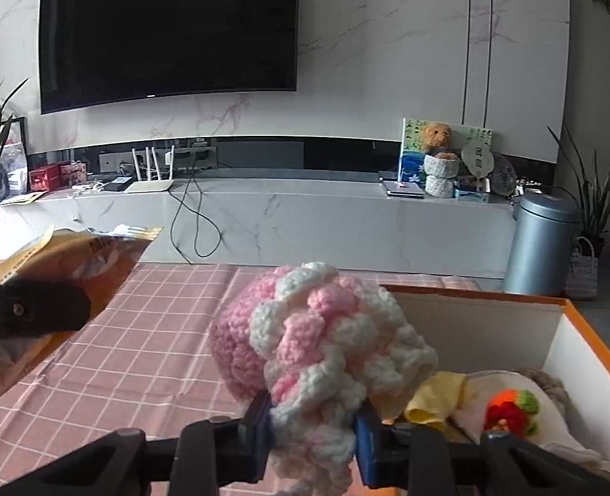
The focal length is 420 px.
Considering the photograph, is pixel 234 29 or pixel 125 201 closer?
pixel 234 29

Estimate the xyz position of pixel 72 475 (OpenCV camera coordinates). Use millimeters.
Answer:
(-47, 43, 66)

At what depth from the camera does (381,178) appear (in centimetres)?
181.8

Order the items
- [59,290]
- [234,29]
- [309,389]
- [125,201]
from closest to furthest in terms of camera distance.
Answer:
[309,389] → [59,290] → [234,29] → [125,201]

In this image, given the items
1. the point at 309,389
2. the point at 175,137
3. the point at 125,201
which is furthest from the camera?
the point at 175,137

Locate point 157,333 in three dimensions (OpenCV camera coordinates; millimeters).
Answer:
(-194, 108, 523)

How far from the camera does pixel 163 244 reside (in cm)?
169.1

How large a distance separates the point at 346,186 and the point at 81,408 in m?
1.462

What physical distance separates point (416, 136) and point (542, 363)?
4.658 feet

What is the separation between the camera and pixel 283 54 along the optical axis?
1532 millimetres

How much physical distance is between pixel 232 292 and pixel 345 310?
1.711 ft

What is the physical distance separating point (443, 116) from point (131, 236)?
1729 millimetres

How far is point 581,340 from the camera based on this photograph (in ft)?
1.128

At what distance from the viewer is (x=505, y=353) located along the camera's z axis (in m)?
0.412

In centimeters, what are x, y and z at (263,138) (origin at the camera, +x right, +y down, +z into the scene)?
(-17.8, -47.3, 178.1)

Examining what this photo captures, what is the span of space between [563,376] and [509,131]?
5.168 ft

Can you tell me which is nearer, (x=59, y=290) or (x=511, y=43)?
(x=59, y=290)

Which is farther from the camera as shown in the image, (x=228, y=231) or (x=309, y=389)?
(x=228, y=231)

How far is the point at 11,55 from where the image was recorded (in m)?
1.616

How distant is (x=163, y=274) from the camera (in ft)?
2.261

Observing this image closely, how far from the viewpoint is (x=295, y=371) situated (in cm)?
11.9

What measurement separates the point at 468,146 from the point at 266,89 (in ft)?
2.784

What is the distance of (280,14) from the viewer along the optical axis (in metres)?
1.468
